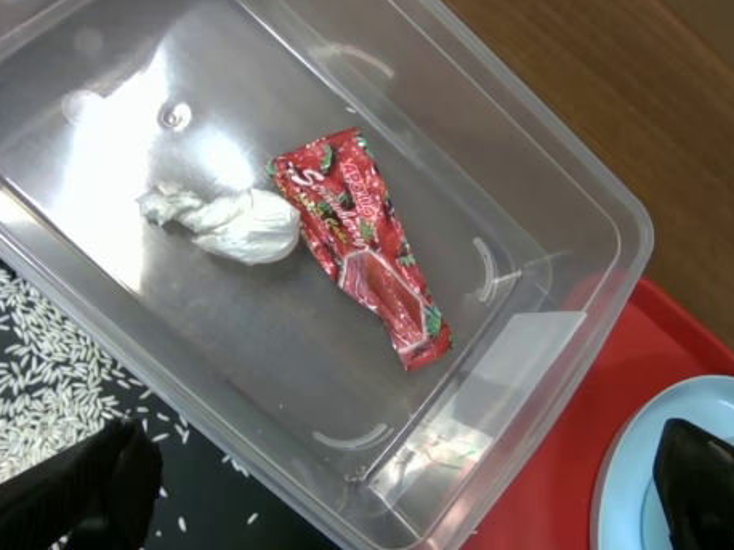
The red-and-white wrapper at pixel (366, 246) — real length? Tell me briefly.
Estimated 0.135 m.

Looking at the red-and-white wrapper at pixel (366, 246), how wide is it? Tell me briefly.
Somewhere near 0.046 m.

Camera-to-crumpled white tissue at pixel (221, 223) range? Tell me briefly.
0.247 m.

